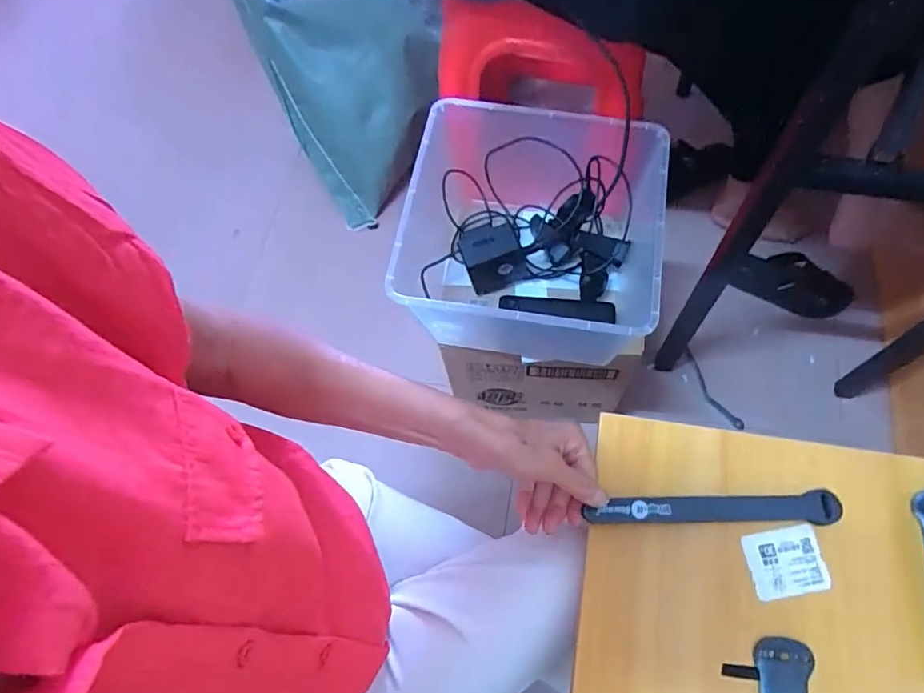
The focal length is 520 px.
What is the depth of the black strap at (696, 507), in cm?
40.2
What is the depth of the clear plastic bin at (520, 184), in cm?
66.5
